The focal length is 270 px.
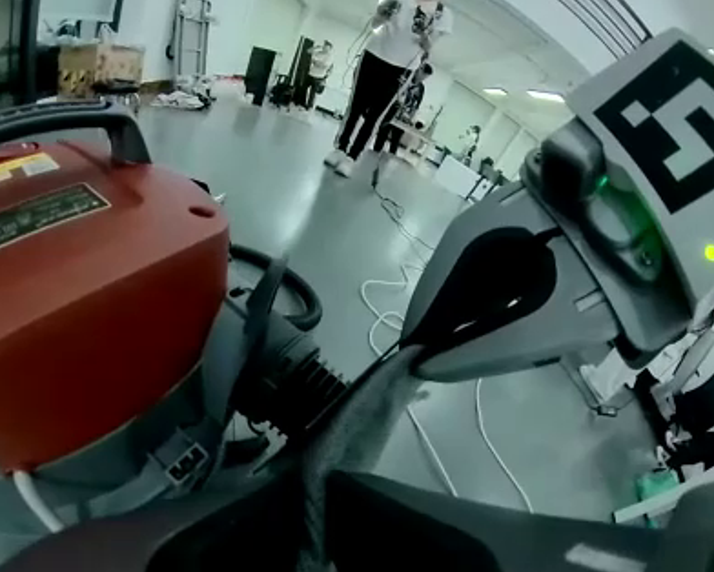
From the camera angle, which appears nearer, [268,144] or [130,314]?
[130,314]

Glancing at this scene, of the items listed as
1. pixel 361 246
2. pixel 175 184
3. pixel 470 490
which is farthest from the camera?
pixel 361 246

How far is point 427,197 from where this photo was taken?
2587 mm

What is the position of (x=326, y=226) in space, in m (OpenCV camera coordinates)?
(-0.125, -0.257, 1.192)

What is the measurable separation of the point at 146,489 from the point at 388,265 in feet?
3.698

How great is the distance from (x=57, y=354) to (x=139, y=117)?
92.66 inches

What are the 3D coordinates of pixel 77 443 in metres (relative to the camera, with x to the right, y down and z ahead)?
(-0.108, 0.057, 0.062)

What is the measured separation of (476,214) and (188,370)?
0.169m

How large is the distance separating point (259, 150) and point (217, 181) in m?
0.696

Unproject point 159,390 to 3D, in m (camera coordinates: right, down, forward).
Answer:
(-0.088, 0.044, 0.097)

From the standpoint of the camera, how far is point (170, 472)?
0.103 m

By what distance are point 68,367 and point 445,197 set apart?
3.420 m

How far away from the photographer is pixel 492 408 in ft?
2.723

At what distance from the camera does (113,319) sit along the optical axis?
0.068m

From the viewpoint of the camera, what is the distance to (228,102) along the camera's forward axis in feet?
9.076

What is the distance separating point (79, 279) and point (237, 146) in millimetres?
1859

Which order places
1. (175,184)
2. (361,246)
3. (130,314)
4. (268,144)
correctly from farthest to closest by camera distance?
(268,144), (361,246), (175,184), (130,314)

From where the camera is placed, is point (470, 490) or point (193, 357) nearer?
point (193, 357)

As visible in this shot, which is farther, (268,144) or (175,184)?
(268,144)

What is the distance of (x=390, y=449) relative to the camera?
21.71 inches

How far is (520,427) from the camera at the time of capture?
2.729ft

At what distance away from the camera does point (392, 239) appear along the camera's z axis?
1.413 metres

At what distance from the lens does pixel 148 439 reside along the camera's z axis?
0.099 m
